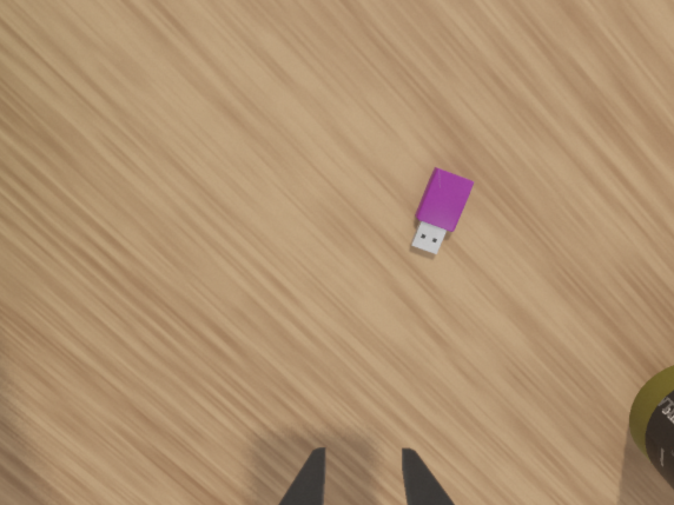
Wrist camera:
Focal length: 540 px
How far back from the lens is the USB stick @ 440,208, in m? Estimated at 0.230 meters.
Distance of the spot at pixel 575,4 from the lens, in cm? It's roughly 21.7 centimeters from the lens.
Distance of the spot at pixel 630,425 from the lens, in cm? I'd estimate 26.1 centimeters.
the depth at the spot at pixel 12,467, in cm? I'd estimate 27.8 centimeters.
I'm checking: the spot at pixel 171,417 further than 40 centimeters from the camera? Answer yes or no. No.
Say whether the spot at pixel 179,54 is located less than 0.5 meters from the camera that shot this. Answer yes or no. Yes.
